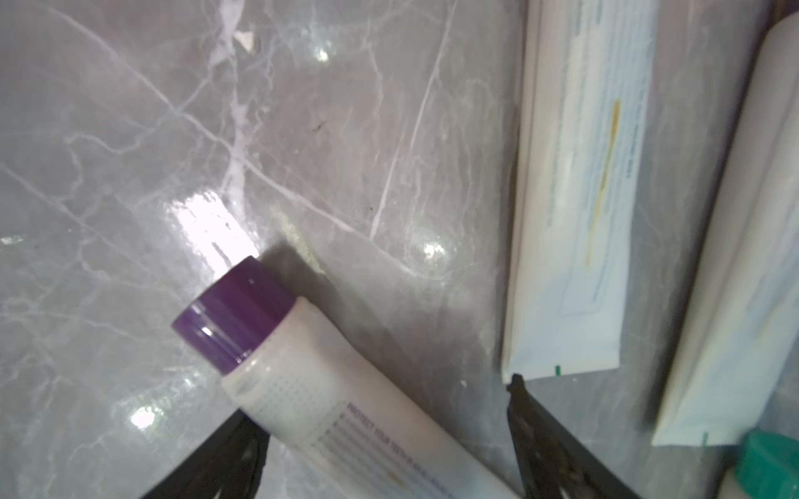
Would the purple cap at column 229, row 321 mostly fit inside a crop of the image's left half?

yes

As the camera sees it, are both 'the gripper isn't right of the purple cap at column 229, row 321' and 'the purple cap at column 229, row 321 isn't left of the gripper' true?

no

